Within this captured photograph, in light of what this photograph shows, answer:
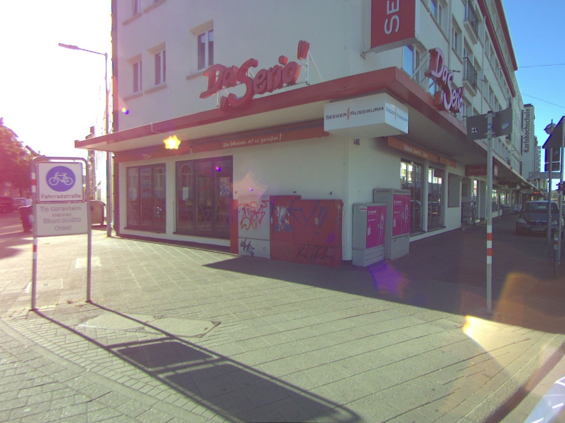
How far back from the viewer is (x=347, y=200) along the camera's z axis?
787 centimetres

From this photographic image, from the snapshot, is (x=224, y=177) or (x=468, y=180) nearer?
(x=224, y=177)

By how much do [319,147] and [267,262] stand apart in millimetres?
2893

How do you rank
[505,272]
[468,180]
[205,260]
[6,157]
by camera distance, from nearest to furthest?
[505,272] → [205,260] → [468,180] → [6,157]

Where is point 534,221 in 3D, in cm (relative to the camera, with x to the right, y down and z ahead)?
(1118, 44, 1546)

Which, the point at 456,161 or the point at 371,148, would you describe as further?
the point at 456,161

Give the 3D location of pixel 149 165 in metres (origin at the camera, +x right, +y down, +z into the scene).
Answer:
(-4.86, -1.63, 12.79)

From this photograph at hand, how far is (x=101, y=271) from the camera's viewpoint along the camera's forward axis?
740cm

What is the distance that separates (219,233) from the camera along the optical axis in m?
10.6

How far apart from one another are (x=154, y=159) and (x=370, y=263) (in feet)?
27.8

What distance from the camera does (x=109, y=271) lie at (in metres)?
7.47

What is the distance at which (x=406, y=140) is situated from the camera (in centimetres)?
959

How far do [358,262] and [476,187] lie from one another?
15.8 m

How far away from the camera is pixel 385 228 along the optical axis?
8552 millimetres

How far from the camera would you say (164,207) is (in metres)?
12.4

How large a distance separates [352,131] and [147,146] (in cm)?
811

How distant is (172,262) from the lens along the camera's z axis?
8.25 m

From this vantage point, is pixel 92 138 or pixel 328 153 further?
pixel 92 138

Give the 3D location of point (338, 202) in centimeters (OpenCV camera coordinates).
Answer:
(123, -20, 770)

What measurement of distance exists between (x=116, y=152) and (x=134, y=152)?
1.47 metres

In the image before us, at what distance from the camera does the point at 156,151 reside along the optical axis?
1178 cm

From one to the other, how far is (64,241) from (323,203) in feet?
33.2

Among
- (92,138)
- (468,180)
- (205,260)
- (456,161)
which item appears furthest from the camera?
(468,180)
